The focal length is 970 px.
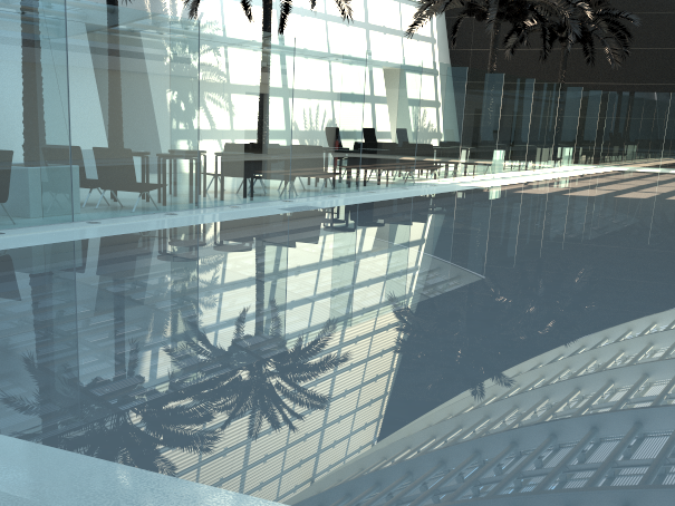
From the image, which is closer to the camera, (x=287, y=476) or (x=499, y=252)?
(x=287, y=476)

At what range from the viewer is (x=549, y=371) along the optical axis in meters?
5.91

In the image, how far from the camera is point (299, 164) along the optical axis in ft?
58.7

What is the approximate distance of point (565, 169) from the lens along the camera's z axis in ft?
113

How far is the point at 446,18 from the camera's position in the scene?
4257cm

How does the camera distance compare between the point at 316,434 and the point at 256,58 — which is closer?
the point at 316,434

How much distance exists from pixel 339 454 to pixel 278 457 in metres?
0.28

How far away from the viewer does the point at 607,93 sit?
3839 cm

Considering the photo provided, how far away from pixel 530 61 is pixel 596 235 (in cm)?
2848

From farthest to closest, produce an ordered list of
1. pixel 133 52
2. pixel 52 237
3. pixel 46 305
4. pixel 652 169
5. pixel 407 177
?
pixel 652 169 → pixel 407 177 → pixel 133 52 → pixel 52 237 → pixel 46 305

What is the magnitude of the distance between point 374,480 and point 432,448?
532 millimetres

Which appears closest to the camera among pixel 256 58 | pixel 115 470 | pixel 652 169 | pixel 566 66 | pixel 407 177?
pixel 115 470

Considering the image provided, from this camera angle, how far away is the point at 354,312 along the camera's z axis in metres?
7.53

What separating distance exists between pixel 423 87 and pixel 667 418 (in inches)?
714

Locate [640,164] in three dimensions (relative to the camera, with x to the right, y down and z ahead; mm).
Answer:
(11187, -3101, 38311)

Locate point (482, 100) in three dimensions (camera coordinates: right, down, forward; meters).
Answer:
(3.62, -3.72, 26.19)

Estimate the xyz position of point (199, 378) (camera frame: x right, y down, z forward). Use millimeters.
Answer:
(-768, 688, 5367)

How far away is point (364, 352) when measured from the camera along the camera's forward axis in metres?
6.18

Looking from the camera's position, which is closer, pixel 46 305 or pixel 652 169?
pixel 46 305

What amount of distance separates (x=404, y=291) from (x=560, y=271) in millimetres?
2358

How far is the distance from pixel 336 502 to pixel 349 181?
16.3 m

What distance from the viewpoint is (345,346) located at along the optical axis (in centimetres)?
635

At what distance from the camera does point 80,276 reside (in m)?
8.67
